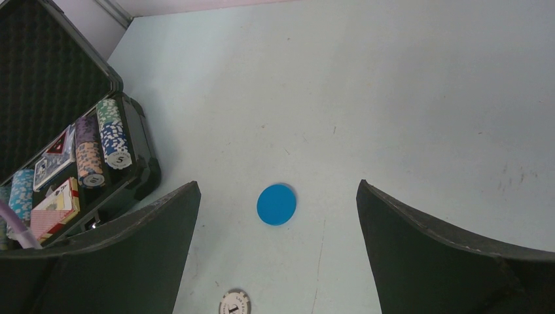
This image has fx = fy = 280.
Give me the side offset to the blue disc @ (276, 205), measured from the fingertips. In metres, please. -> Just about 0.002 meters left.
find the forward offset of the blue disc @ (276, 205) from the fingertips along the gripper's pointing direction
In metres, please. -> Roughly 0.088 meters.
